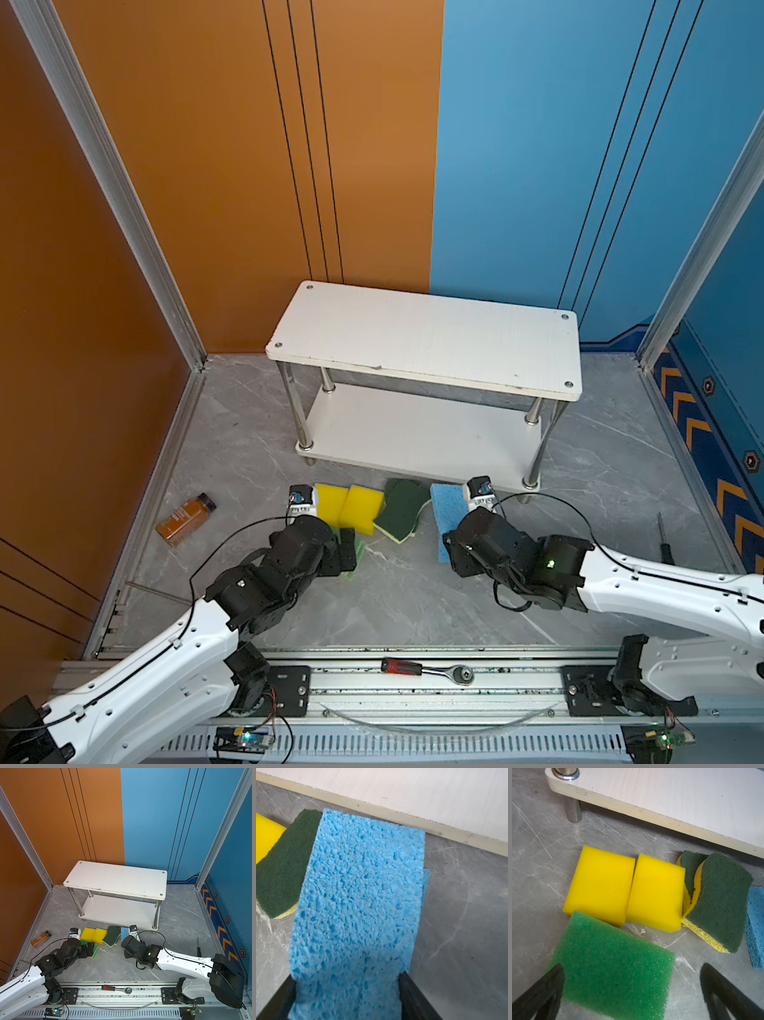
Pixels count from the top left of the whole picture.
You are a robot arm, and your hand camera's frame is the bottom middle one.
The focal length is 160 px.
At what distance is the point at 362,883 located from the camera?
10.1cm

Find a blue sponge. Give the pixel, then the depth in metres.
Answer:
(360, 894), 0.099 metres

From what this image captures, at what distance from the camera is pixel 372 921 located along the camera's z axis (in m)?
0.10

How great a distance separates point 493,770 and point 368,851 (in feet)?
0.44

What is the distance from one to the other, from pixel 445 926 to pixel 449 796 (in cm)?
12.1

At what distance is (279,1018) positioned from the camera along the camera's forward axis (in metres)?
0.06

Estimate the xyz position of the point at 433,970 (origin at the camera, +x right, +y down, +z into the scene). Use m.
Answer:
(0.051, 0.074, 0.185)

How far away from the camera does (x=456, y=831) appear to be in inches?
5.84

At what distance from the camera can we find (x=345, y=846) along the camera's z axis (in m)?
0.10

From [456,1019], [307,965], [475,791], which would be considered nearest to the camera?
[307,965]

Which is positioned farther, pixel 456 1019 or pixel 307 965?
pixel 456 1019

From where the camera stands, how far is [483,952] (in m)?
0.19

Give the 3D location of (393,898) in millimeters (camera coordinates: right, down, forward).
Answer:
(6, 2, 104)

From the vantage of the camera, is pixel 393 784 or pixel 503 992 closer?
pixel 393 784

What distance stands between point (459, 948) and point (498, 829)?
0.361 ft

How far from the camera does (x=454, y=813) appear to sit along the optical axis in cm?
14.8

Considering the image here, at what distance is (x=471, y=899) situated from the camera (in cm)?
19.9

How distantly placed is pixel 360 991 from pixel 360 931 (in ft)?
0.09
